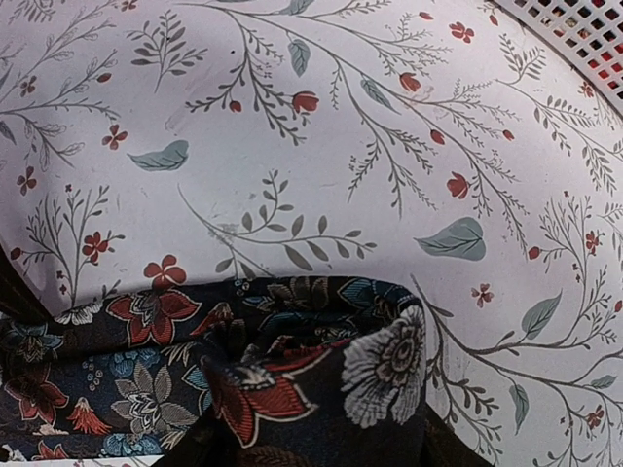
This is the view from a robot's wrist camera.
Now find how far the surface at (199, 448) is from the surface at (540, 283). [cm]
It's about 15.7 centimetres.
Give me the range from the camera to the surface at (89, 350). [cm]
Somewhere near 10.5 centimetres.
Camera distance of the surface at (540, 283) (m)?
Close to 0.134 metres.
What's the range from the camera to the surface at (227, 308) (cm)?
The surface at (227, 308) sits about 11.4 centimetres away.
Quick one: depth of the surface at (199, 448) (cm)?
Roughly 6.2 centimetres.
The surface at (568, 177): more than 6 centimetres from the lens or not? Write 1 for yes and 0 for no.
1
